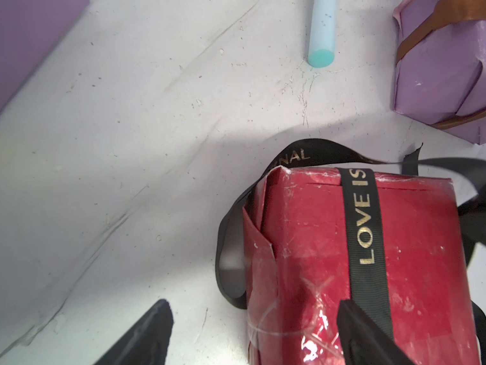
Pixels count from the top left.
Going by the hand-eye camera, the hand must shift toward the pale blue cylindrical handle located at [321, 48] up.
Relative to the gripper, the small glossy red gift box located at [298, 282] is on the right.
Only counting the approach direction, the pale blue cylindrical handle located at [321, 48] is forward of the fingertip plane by 179 mm.
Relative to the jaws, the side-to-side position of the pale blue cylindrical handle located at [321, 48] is 61 mm right.
